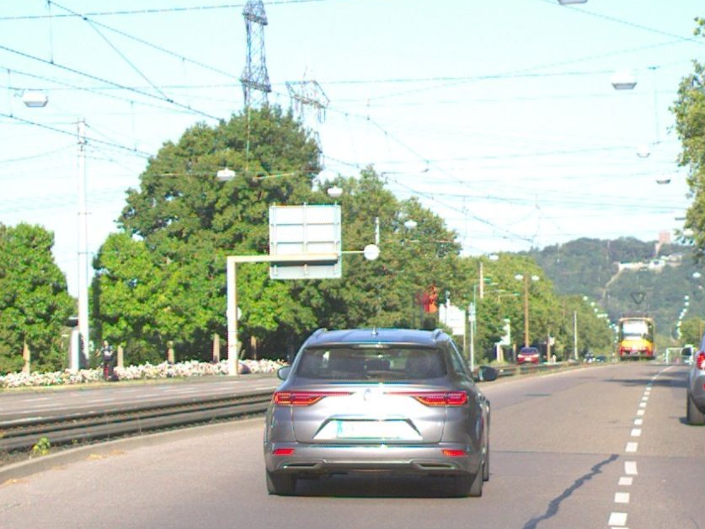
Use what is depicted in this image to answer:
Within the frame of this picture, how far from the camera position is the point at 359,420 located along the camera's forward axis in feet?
76.2

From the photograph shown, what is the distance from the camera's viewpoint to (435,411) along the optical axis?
914 inches

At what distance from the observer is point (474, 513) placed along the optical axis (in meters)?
22.3

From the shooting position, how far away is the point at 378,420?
76.2ft

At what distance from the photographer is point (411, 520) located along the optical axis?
71.1ft

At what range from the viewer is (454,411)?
23.2 m

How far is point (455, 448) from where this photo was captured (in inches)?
915

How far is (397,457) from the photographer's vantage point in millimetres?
23115

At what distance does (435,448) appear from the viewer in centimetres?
2322
